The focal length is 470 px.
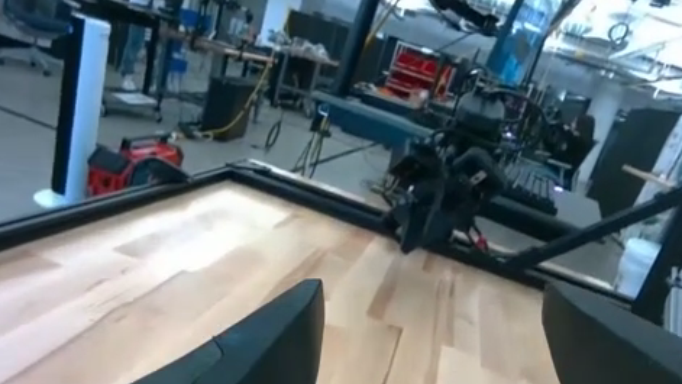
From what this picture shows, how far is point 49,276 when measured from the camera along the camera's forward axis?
42.8 cm

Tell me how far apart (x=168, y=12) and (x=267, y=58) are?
0.989 meters

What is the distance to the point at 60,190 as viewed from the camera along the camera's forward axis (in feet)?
8.063

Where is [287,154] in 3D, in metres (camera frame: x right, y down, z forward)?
(-0.471, -0.333, 4.335)

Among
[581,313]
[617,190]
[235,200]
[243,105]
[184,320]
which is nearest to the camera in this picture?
[581,313]

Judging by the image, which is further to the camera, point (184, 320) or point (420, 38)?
point (420, 38)

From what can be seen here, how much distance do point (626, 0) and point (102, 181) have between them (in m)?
4.410

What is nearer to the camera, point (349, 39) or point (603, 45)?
point (349, 39)

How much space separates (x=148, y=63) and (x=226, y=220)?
179.47 inches

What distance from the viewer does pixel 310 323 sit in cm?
9.1

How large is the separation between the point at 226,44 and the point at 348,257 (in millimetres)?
4619

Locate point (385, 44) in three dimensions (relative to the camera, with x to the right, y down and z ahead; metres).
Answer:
(0.556, -1.785, 5.766)

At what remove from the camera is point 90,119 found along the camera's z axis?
2375mm

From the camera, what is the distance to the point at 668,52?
3.998m

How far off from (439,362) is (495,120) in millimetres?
308

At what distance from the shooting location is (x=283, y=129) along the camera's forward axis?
4990 mm

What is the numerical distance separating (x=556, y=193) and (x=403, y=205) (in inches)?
29.47

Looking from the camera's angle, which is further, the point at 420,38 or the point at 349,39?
the point at 420,38

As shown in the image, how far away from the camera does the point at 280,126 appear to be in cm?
494.4

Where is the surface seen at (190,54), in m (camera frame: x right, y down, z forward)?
(-1.561, -1.434, 5.191)

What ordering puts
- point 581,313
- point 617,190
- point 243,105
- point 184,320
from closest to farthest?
point 581,313 < point 184,320 < point 617,190 < point 243,105

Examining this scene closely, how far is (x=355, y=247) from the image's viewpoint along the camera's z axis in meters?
0.683

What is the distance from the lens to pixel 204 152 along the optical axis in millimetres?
3856
